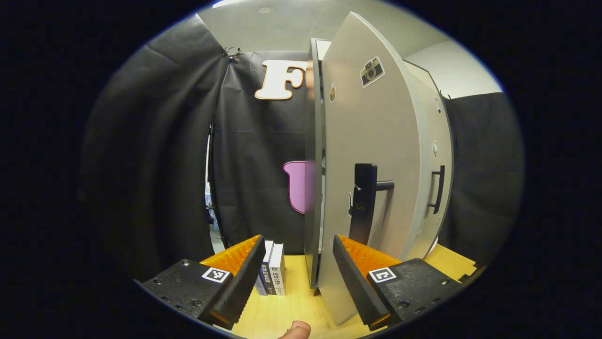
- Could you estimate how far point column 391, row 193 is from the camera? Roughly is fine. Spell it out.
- one hundred thirty-four millimetres
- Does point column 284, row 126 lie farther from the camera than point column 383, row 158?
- yep
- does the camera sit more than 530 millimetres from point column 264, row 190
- yep
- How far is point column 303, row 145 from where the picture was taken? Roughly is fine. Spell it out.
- six hundred sixty-six millimetres
